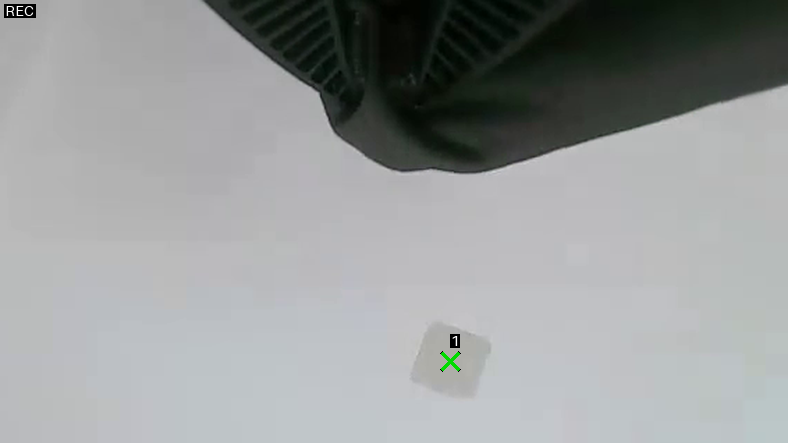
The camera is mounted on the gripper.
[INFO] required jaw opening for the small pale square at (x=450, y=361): 5.7 cm.
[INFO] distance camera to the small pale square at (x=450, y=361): 54.7 cm.
